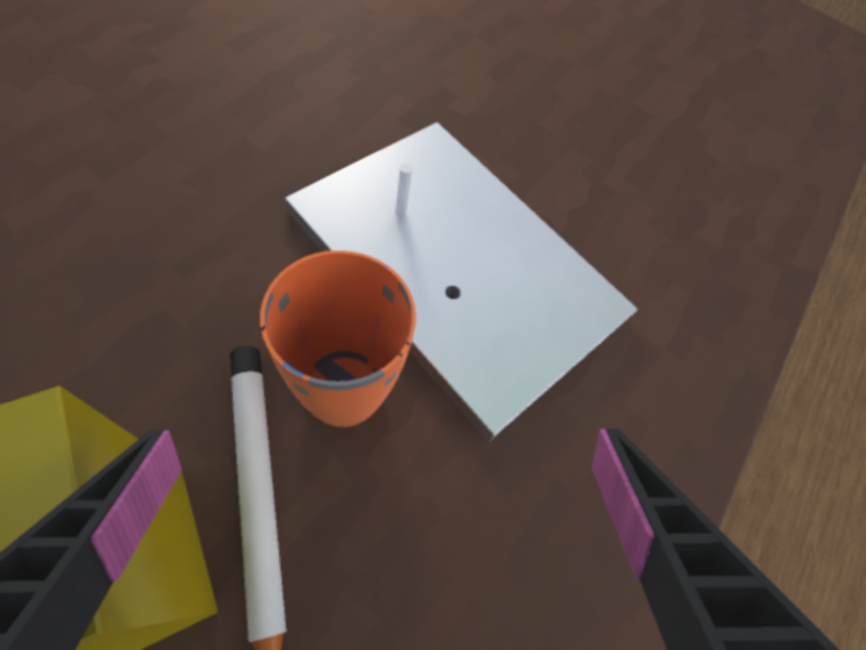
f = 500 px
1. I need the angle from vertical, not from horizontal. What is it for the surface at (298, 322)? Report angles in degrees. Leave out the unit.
6
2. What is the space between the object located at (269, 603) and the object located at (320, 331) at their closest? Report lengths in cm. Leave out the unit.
1.7
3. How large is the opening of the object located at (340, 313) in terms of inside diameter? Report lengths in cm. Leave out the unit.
5.0
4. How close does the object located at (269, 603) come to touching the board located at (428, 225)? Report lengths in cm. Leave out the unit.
6.0
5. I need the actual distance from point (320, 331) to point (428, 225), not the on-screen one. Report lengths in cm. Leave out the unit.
9.5
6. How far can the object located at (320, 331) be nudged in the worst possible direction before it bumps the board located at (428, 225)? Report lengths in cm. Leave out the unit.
1.9
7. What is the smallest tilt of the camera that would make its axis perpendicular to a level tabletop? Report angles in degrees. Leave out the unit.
29
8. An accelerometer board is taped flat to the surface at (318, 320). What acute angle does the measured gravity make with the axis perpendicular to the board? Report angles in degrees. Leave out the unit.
83
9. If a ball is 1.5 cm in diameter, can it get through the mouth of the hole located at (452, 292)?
No
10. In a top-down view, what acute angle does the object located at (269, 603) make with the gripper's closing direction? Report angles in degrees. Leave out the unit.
77
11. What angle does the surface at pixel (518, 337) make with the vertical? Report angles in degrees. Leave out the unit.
90
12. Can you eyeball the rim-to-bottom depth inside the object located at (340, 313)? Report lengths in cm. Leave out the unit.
7.7
